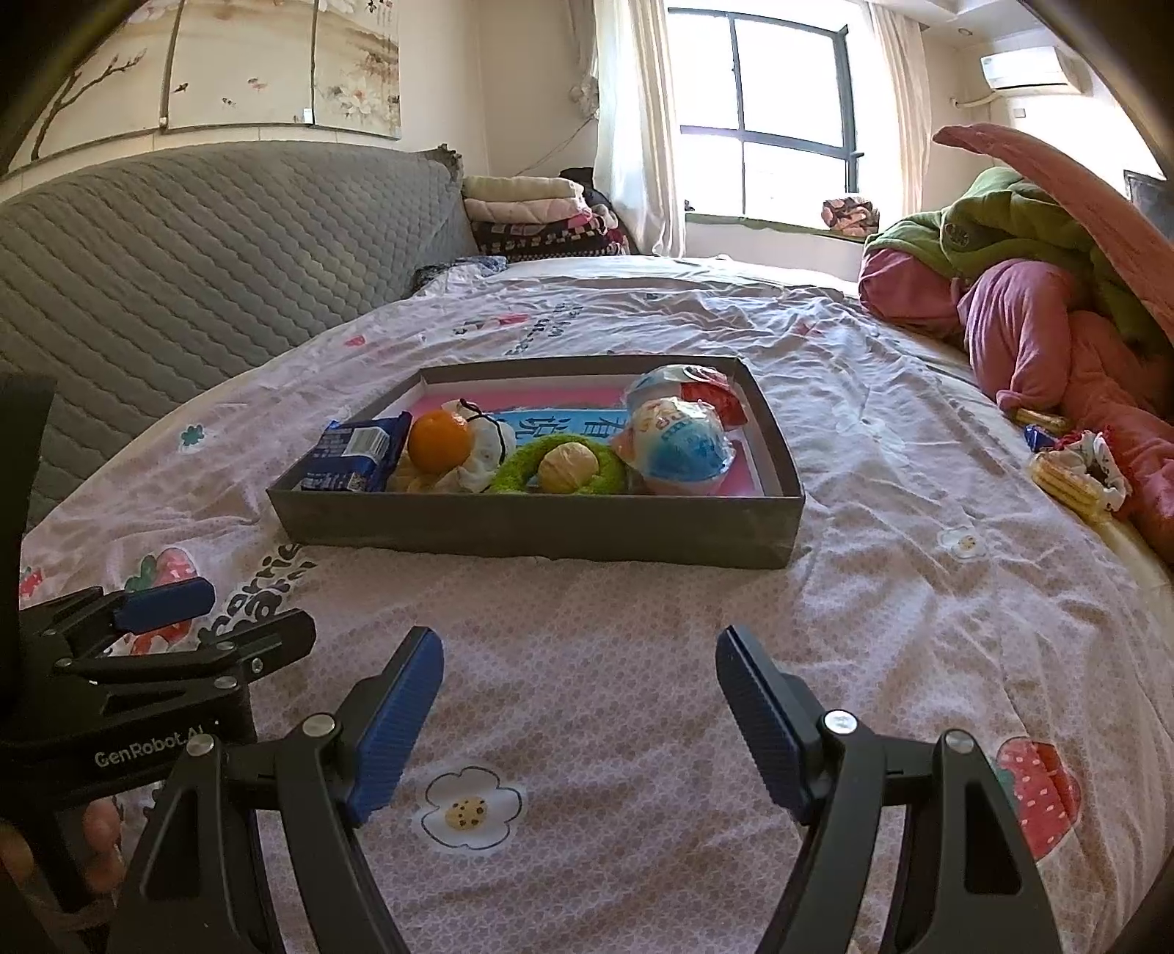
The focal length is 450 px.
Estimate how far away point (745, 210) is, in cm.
263.2
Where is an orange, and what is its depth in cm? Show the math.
Position in the image: (438, 439)
Opposite edges: (409, 456), (468, 426)
Apparent size = √((468 - 409)² + (456 - 426)²) = 66 px
Physical size ≈ 3.9 cm
Distance from the camera = focal length · physical size / apparent size = 450 · 3.9 / 66 = 26.6 cm
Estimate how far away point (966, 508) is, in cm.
21.6
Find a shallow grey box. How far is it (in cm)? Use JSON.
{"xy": [715, 531], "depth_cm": 19.1}
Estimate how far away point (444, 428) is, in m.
0.252
